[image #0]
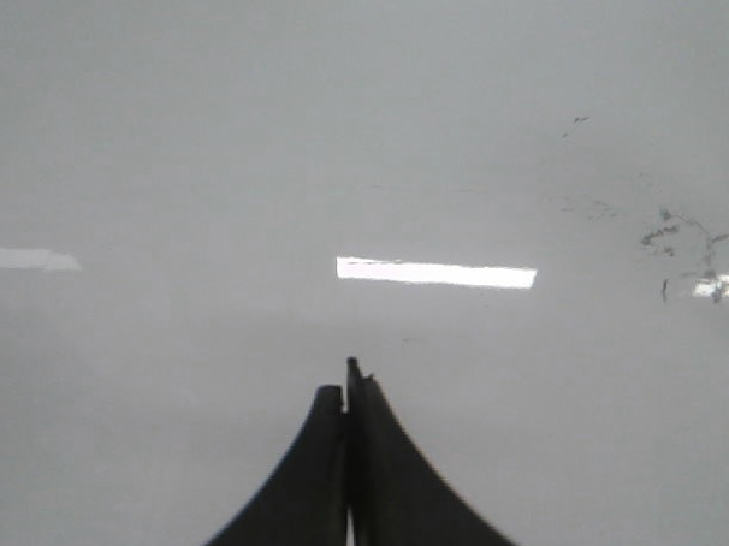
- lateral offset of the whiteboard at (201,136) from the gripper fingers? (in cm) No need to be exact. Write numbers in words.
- Ten centimetres to the left.
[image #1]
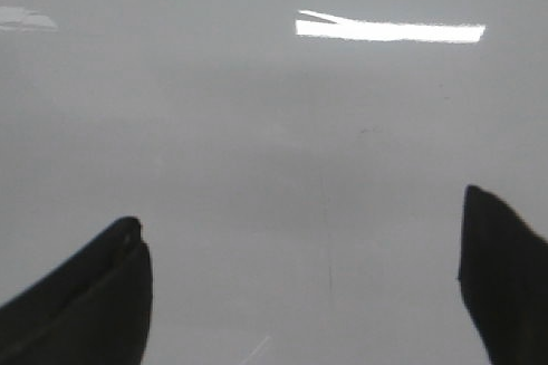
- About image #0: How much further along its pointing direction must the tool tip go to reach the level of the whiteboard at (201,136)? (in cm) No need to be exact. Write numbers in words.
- Thirty centimetres.
